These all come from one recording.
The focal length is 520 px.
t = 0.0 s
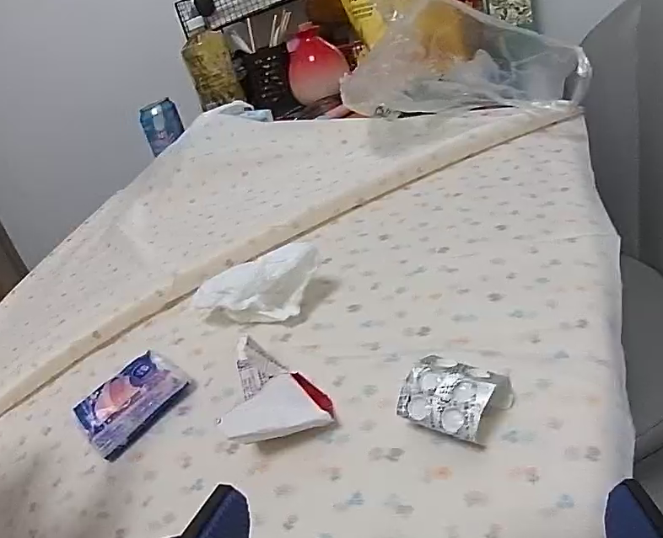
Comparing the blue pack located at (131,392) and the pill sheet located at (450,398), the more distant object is the blue pack.
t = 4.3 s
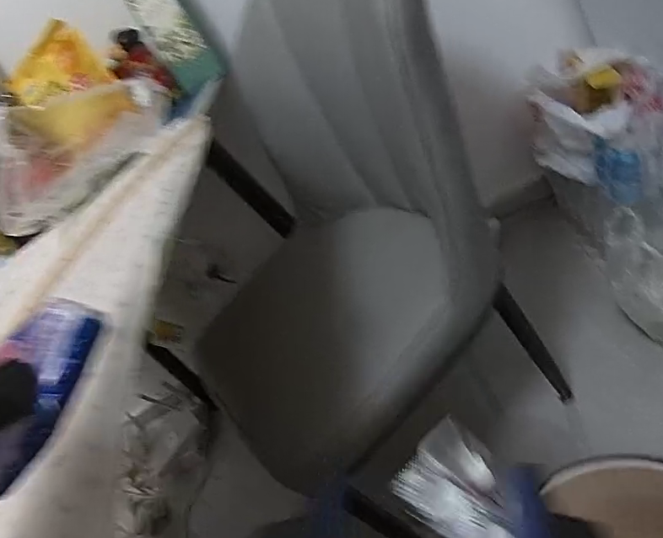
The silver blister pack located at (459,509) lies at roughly one hundred twenty-nine millimetres from the camera.
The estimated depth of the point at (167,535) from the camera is one thousand one hundred ninety-three millimetres.
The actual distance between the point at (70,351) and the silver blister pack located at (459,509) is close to one hundred thirty-two millimetres.
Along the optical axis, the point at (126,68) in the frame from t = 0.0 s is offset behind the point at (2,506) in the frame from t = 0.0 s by nine hundred fifty-three millimetres.
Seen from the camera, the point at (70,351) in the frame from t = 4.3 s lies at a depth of one hundred fifty-five millimetres.
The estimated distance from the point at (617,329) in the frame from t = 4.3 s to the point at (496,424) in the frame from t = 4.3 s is three hundred eleven millimetres.
